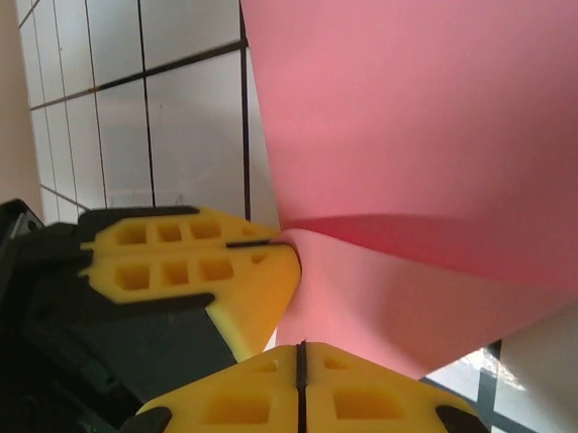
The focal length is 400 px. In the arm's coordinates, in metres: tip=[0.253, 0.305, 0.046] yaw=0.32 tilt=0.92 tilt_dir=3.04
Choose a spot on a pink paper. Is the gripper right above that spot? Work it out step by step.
Pink paper: at (439, 105)
Where the gripper would land: (387, 328)
Error right in the image ≈ 0.014 m
Error up in the image ≈ 0.059 m
Image right, in the arm's axes = (cos(yaw), sin(yaw)) = (cos(0.32), sin(0.32)) = (0.949, 0.315)
Image up, in the arm's axes = (-sin(yaw), cos(yaw)) = (-0.315, 0.949)
Move = error right × image right + error up × image up = 0.014 × (0.949, 0.315) + 0.059 × (-0.315, 0.949) = (-0.005, 0.060) m
Target = tip + move = (0.253, 0.305) + (-0.005, 0.060) = (0.248, 0.365) m
Length of the move = √((-0.005)² + 0.060²) = 0.060 m
Lined up (within 0.02 m)? 0.060 ≥ 0.02, so no
